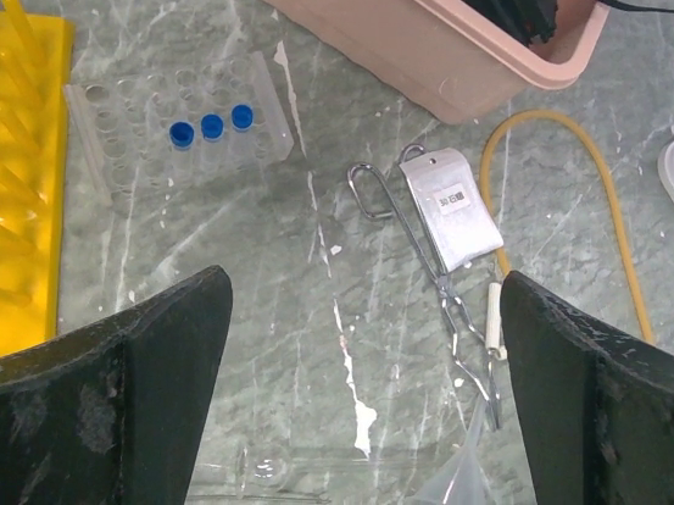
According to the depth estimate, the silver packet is 0.434 meters from the camera.
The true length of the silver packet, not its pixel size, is 0.095 meters.
